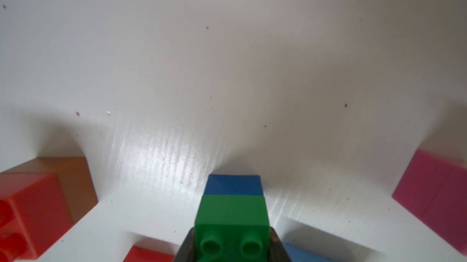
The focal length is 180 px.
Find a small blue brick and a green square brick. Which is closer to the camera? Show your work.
Small blue brick: pixel (221, 185), depth ≈ 9.9 cm
Green square brick: pixel (232, 225), depth ≈ 7.3 cm
Depths: 7.3 < 9.9
Closer to the camera: green square brick
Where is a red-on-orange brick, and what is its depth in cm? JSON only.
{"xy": [18, 218], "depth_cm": 7.9}
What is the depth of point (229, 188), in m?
0.10
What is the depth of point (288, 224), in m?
0.12
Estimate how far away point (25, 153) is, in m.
0.10
